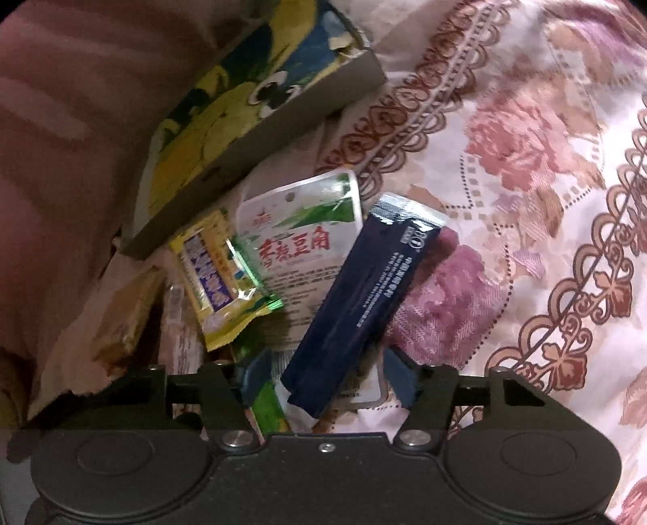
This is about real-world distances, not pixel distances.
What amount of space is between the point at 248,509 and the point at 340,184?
0.628 ft

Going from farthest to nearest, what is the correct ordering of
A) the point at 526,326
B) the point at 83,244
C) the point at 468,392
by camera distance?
1. the point at 83,244
2. the point at 526,326
3. the point at 468,392

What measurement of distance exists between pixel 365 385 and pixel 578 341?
0.401 ft

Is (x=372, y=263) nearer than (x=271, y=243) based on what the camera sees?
Yes

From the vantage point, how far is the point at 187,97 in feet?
1.239

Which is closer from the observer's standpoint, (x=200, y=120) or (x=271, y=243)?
(x=271, y=243)

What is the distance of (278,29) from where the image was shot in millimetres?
297

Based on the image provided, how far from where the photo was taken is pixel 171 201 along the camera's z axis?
0.257m

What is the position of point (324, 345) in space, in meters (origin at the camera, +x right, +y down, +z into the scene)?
(-0.002, 0.038, 0.171)

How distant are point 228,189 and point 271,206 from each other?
73 mm

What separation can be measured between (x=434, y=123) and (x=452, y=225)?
88mm

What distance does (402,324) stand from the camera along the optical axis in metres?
0.158

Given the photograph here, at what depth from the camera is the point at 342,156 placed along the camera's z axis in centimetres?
21.3

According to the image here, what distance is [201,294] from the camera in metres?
0.198

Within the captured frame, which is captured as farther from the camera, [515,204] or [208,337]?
[208,337]

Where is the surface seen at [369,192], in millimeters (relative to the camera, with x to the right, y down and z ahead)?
(28, -57, 193)

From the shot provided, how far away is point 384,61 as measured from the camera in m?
0.209

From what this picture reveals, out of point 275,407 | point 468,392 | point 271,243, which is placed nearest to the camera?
point 468,392

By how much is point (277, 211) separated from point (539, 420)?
200 mm

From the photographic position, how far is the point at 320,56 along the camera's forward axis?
0.244 m

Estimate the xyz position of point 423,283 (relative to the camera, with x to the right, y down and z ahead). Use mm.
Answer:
(51, 2, 157)

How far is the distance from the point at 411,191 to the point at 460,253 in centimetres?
5.3

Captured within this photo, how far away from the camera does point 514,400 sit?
71 mm
